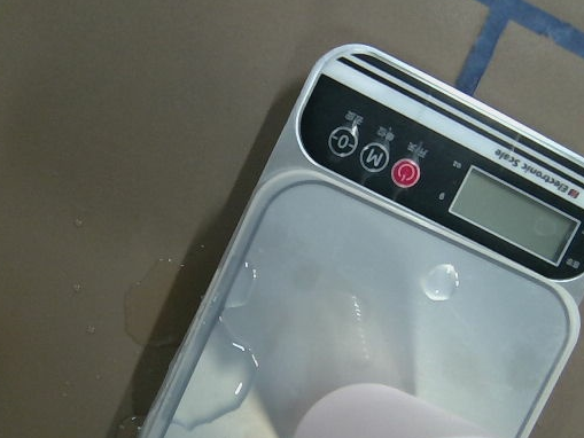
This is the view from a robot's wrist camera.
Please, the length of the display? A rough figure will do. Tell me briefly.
around 0.05 m
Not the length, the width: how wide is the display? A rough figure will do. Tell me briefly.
About 0.02 m, judging by the image.
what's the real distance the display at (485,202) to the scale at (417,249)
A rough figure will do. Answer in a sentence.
The distance is about 0.04 m.
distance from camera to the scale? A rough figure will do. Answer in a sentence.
I'd estimate 0.21 m.
